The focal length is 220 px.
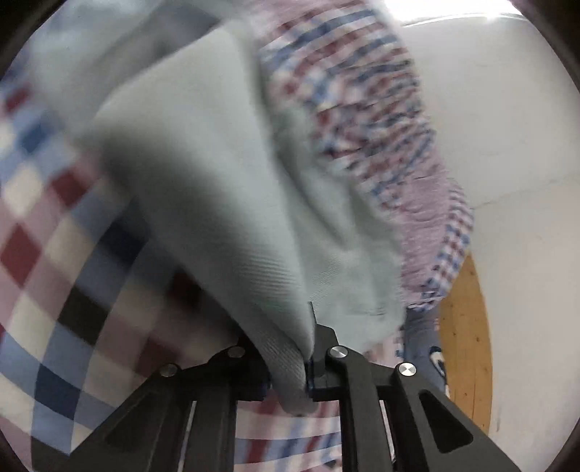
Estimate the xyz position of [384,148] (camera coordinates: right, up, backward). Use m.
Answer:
(0.231, 0.244, -0.450)

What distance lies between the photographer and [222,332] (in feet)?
0.461

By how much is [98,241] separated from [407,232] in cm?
67.8

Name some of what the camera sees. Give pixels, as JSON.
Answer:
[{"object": "grey-green garment", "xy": [231, 203]}]

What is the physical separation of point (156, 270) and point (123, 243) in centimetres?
2.6

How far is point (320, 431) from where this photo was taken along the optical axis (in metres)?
0.190

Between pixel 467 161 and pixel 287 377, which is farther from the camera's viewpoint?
pixel 467 161

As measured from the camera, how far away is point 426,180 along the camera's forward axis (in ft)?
2.005

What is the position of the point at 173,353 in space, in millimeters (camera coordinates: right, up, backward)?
(-66, -59, -109)

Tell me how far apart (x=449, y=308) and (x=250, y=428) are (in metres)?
1.139

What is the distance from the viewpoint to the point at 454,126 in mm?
727

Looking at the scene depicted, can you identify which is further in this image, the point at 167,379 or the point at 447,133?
the point at 447,133

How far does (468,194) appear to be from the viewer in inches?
38.47

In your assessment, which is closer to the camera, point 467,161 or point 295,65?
point 295,65

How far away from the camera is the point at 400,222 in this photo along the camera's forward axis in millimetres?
577

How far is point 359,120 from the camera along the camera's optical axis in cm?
38.7

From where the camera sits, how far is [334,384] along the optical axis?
2.68 inches

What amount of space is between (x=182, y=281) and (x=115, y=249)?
48mm
